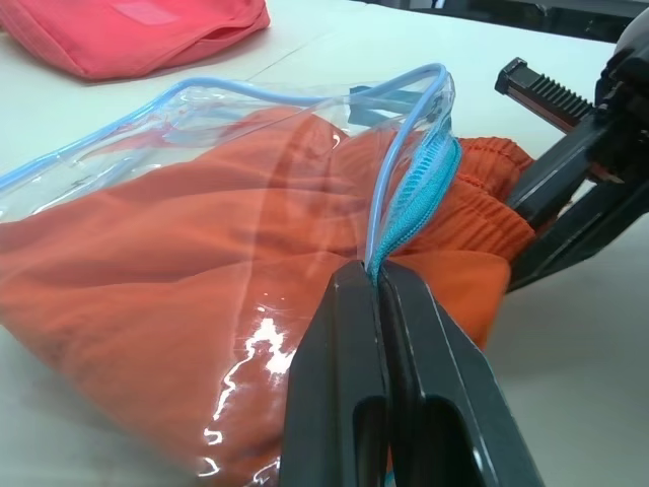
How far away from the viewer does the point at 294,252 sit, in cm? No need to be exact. It's about 12 centimetres away.
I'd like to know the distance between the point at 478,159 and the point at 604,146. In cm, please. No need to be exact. Around 4 centimetres, point to point.
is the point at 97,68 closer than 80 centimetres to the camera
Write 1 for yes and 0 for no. 1
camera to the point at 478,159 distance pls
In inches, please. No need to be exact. Its depth is about 6 inches.
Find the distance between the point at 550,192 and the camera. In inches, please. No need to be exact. That's 5 inches.
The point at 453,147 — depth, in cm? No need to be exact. The point at 453,147 sits about 12 centimetres away.
